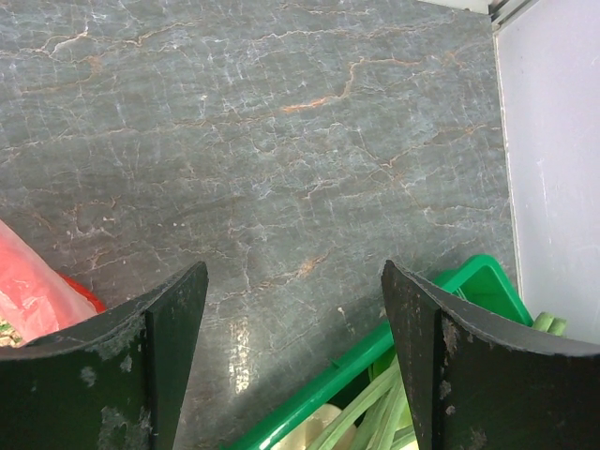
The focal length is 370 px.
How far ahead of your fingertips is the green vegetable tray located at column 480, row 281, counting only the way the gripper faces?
112 mm in the pointing direction.
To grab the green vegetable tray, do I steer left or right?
Right, I think.
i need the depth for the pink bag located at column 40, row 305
The camera is 114 mm from the pink bag.
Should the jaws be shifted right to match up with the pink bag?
no
